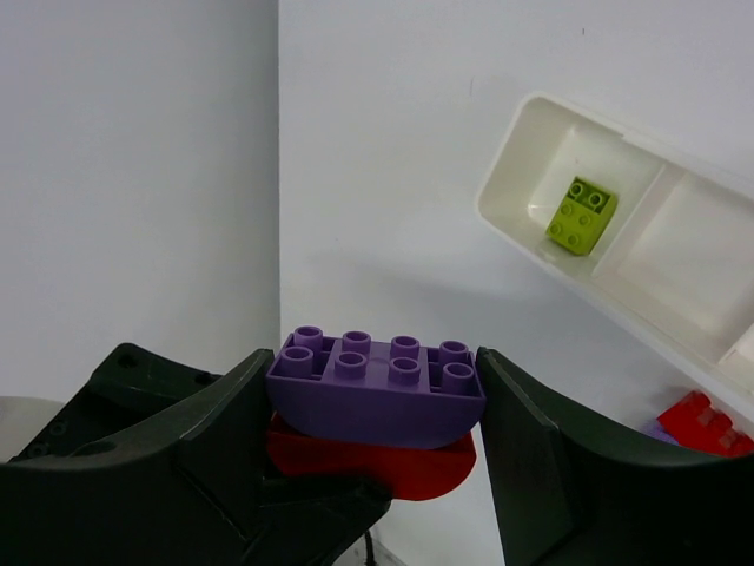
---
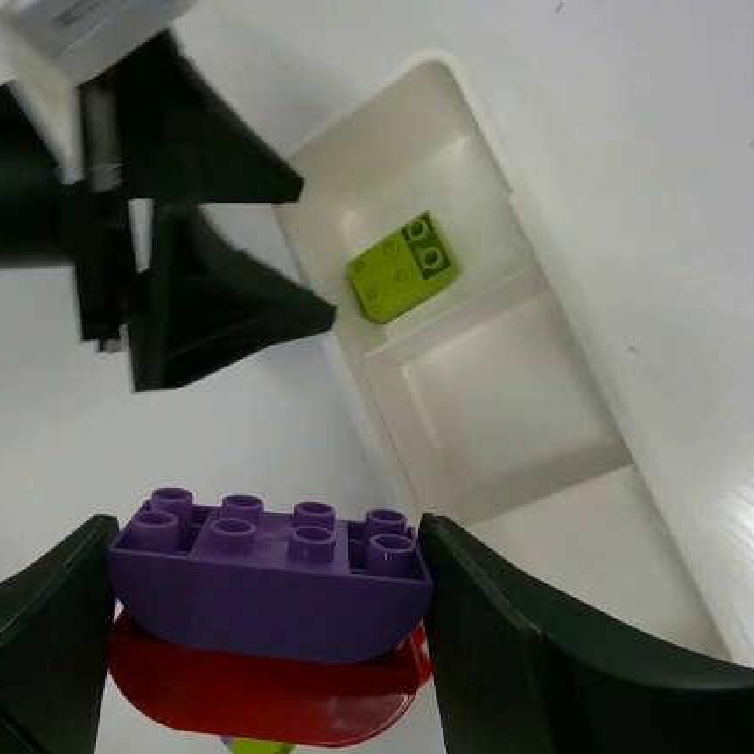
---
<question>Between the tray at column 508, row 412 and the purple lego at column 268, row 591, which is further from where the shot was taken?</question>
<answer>the tray</answer>
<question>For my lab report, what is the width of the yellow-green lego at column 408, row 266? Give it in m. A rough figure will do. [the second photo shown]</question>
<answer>0.05 m</answer>
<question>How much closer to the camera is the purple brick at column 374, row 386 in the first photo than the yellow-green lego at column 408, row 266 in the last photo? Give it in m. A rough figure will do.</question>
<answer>0.20 m</answer>
